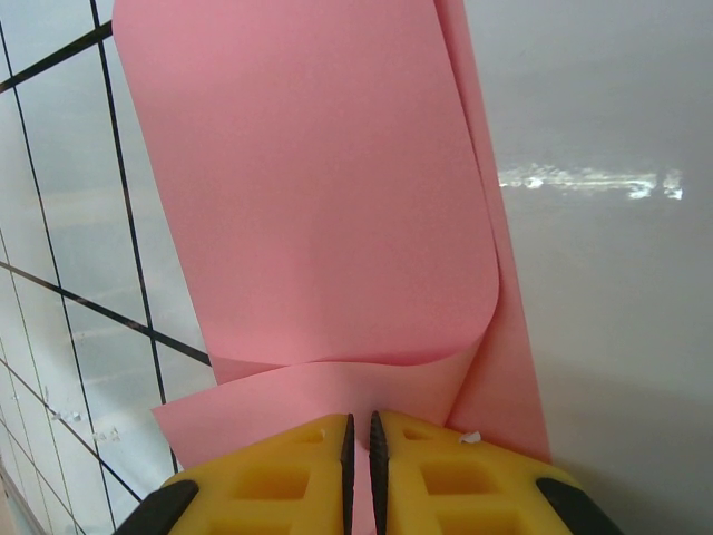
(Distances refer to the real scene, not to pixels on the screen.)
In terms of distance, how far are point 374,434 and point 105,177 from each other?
0.445 feet

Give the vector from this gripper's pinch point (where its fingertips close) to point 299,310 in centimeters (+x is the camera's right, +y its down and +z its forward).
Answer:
(-1.6, -2.5, 1.4)

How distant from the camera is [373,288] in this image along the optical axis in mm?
90

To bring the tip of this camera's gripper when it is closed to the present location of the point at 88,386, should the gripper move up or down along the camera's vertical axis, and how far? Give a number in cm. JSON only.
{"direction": "down", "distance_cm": 2.6}

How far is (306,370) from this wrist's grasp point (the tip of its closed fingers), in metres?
0.023

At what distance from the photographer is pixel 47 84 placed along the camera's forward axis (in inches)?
6.79

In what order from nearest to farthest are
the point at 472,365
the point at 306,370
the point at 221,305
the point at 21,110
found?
the point at 472,365, the point at 306,370, the point at 221,305, the point at 21,110

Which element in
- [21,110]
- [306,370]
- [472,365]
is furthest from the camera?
[21,110]

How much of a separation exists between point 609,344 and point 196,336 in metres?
0.116

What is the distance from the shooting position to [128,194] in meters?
0.148

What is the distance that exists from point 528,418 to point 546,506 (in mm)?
17

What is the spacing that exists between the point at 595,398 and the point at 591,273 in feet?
0.061

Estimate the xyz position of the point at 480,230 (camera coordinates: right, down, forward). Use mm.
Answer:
(20, -7, 70)

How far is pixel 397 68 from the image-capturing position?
0.072 meters

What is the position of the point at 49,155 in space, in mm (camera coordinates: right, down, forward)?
(-133, -51, 189)

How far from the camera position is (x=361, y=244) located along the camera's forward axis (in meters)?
0.089

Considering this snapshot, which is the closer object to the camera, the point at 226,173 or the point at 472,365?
the point at 472,365

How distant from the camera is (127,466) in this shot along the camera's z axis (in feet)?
0.715

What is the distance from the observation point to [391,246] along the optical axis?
8.4cm

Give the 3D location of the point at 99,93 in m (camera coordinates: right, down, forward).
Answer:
(-0.085, -0.059, 0.145)

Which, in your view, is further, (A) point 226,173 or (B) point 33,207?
(B) point 33,207

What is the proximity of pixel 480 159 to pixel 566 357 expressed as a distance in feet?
0.105

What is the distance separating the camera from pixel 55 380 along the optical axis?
0.276 metres

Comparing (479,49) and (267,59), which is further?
(267,59)

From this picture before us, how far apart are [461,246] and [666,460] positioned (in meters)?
0.041

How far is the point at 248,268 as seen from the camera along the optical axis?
117 millimetres

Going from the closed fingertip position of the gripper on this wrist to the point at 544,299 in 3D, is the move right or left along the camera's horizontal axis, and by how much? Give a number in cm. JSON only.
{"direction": "right", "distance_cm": 2.6}
